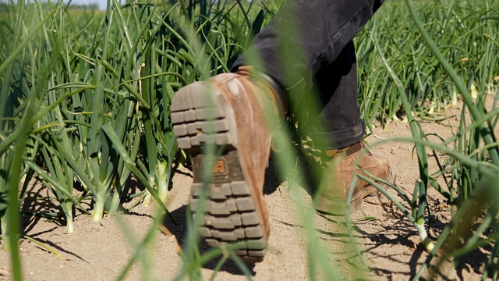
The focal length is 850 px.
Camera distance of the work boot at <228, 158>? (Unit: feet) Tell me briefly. Estimated at 4.2 ft.
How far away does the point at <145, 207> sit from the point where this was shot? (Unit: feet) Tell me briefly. 5.5 ft.
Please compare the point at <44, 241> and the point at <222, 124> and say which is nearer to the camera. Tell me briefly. Looks like the point at <222, 124>.
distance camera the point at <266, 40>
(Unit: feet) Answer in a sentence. The point at <266, 40> sits about 4.5 ft away.
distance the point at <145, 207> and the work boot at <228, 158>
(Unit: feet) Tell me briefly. About 1.5 ft, straight-line.
